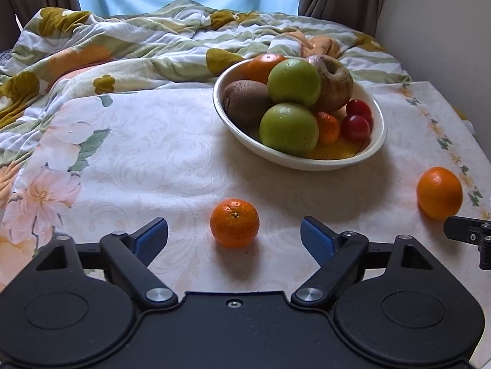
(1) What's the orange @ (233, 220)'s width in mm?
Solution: roughly 35 mm
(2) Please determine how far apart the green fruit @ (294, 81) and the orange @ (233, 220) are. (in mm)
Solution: roughly 132 mm
